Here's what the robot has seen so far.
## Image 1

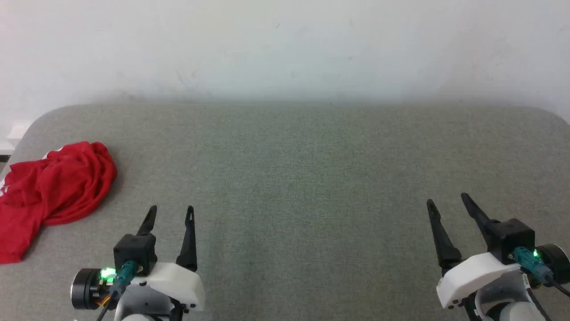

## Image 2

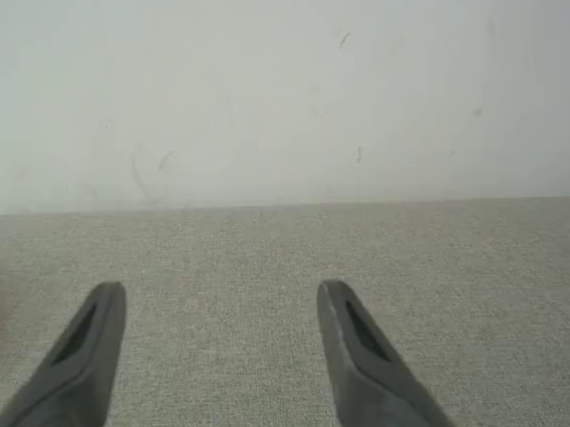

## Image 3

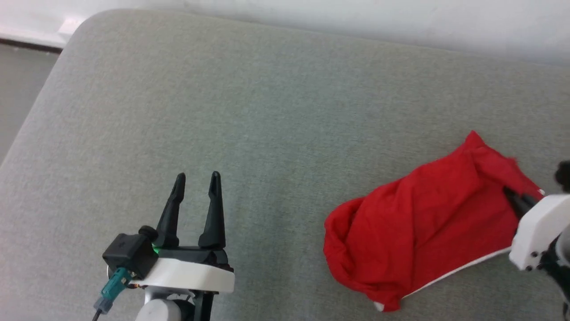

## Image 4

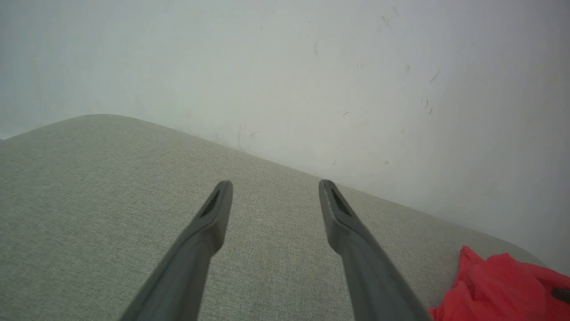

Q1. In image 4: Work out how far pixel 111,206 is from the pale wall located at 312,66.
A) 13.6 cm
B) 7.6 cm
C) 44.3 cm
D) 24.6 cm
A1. C)

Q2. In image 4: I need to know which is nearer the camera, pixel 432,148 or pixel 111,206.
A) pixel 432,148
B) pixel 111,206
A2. B)

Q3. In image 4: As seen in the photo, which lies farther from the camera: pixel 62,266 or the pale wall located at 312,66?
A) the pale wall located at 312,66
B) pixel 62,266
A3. A)

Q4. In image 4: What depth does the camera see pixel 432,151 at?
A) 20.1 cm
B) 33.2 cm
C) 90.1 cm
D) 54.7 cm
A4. D)

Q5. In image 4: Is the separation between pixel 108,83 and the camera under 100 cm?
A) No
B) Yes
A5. B)

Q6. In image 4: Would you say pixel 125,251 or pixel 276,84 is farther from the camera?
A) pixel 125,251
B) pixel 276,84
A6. B)

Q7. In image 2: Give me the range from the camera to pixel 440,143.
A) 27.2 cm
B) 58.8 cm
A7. B)

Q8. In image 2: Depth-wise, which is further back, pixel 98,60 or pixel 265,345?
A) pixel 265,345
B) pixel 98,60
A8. B)

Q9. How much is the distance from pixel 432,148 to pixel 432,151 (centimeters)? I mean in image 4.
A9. 0.8 cm

